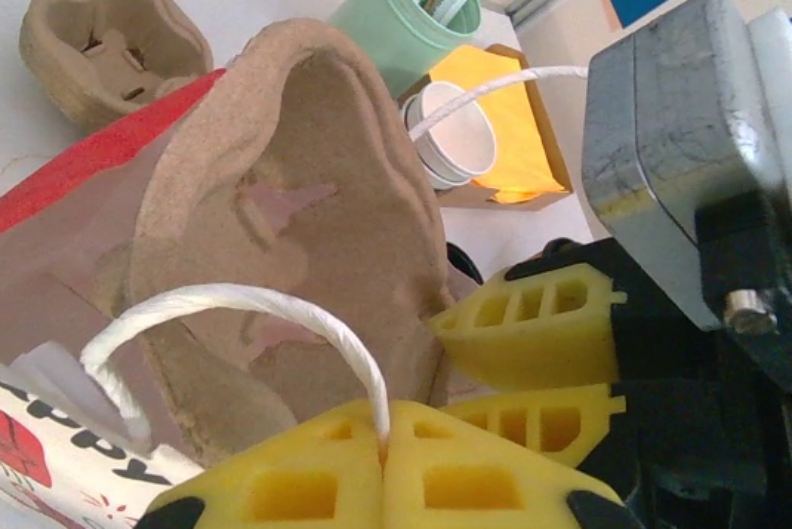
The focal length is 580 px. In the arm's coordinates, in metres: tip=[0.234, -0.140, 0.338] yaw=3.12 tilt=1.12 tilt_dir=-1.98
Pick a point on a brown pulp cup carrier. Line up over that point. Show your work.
Brown pulp cup carrier: pixel (289, 194)
Where the gripper would land: (20, 522)
Offset right in the picture ≈ 0.005 m
Offset up in the picture ≈ 0.074 m
Picture right, in the arm's axes = (cos(yaw), sin(yaw)) = (cos(3.12), sin(3.12)) = (-1.000, 0.022)
Picture up, in the arm's axes = (-sin(yaw), cos(yaw)) = (-0.022, -1.000)
Move = offset right × picture right + offset up × picture up = 0.005 × (-1.000, 0.022) + 0.074 × (-0.022, -1.000) = (-0.007, -0.074) m
Target = tip + move = (0.234, -0.140) + (-0.007, -0.074) = (0.227, -0.214) m
Length of the move = √((-0.007)² + (-0.074)²) = 0.074 m
Lined up before the move (within 0.02 m)? 0.074 ≥ 0.02, so no
